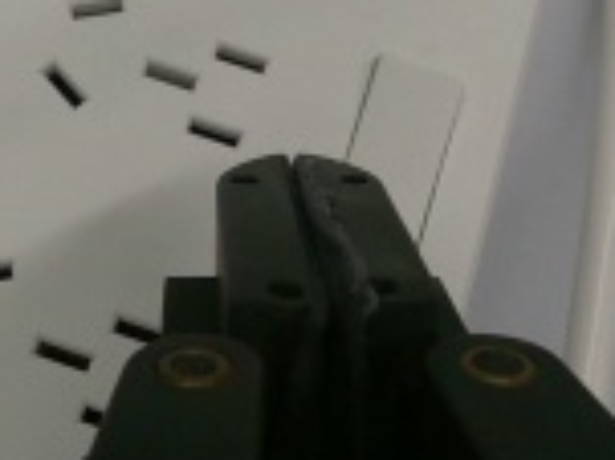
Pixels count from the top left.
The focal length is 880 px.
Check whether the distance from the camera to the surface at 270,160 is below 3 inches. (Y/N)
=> N.
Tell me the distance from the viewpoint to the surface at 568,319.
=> About 5.6 inches.
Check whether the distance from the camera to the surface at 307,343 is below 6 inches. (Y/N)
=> Y.
